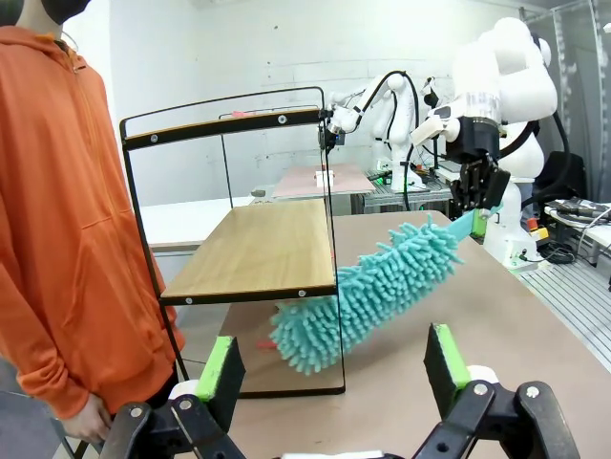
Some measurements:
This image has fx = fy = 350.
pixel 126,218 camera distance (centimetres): 59
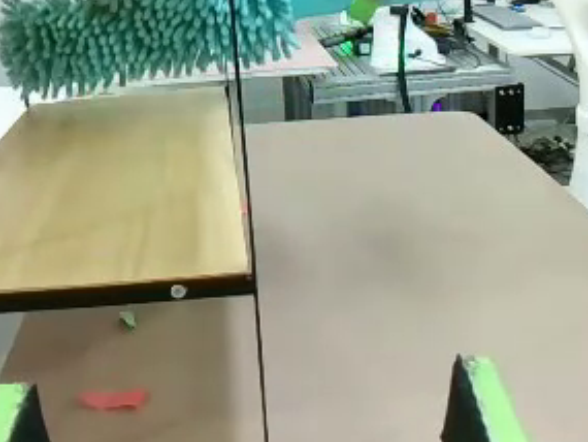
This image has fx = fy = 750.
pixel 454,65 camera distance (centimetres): 213
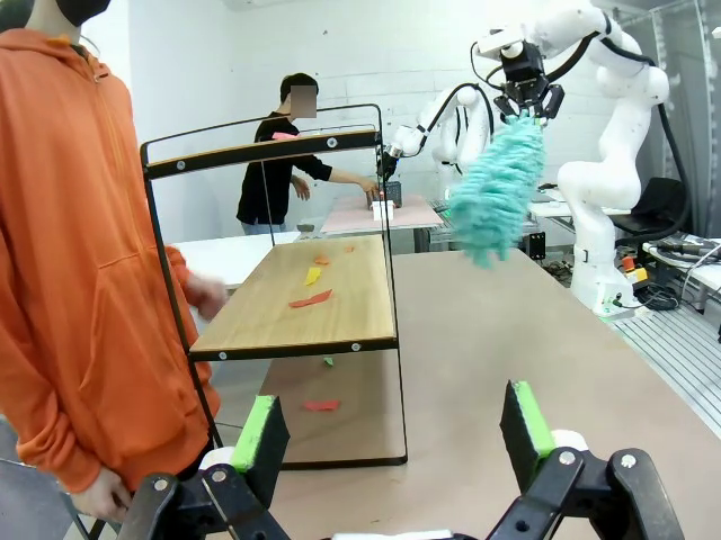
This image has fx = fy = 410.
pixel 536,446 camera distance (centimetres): 10
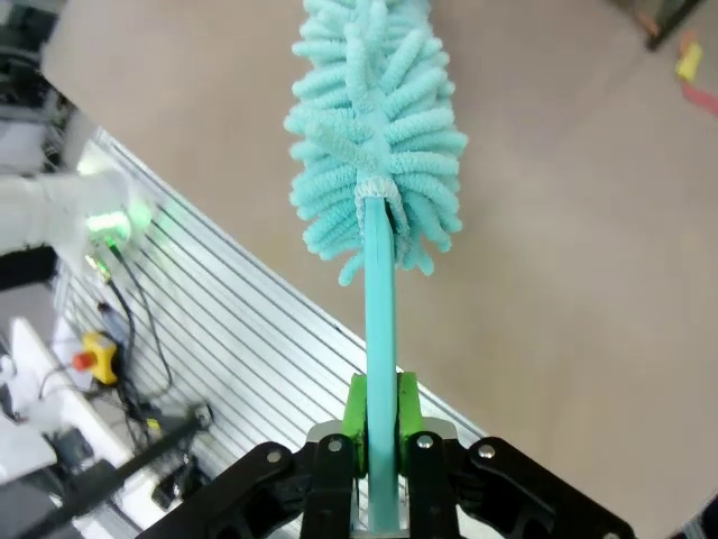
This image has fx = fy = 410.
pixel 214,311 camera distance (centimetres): 62
